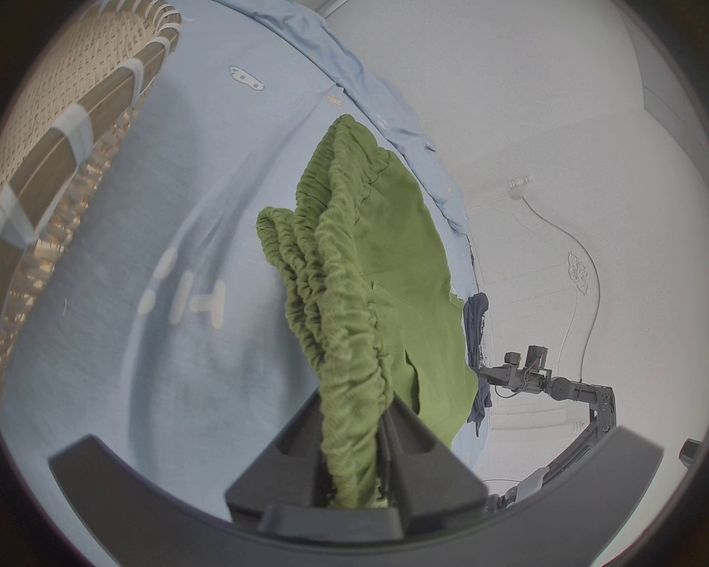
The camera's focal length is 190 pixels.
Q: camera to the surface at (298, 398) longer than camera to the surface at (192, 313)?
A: Yes.
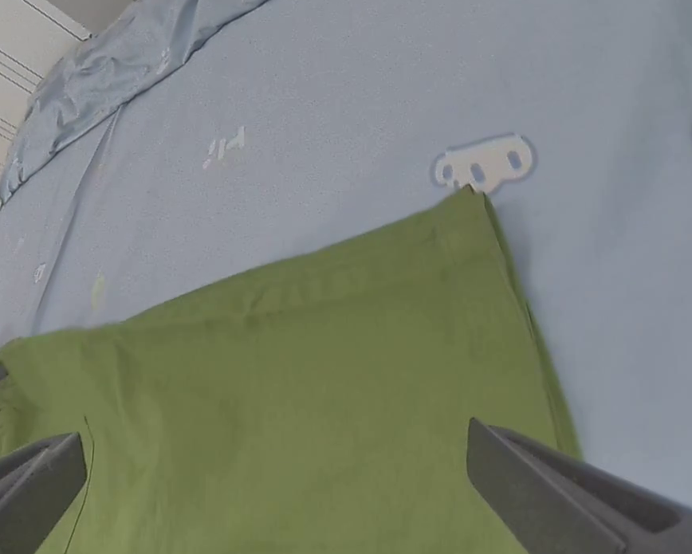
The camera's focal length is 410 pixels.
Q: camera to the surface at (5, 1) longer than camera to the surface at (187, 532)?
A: Yes.
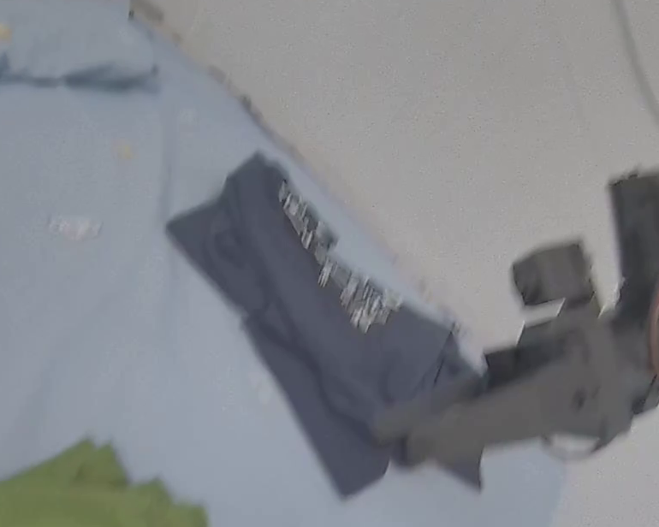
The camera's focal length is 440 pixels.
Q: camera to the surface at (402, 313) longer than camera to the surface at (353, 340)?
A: Yes.
